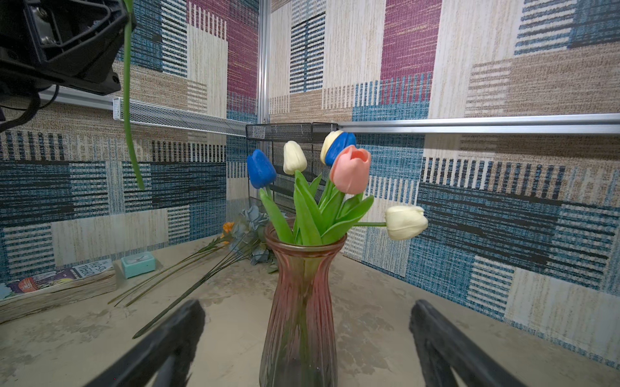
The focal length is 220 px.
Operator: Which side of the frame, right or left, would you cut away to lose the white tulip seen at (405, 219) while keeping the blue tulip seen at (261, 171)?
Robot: right
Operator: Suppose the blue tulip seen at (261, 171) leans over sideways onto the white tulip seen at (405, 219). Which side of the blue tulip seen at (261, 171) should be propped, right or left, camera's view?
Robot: right
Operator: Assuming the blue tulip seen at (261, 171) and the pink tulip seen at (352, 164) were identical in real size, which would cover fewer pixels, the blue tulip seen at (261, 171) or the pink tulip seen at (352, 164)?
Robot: the blue tulip
